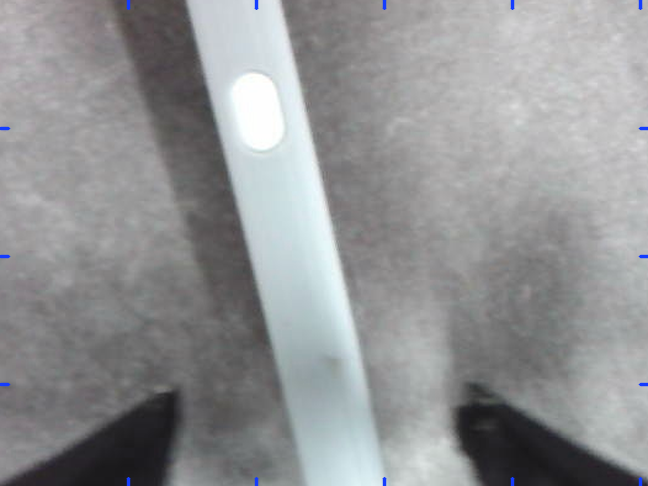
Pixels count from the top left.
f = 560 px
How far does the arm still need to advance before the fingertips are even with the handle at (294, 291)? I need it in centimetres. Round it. 1
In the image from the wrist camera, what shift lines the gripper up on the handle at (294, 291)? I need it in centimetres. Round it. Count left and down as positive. [+1, -3]
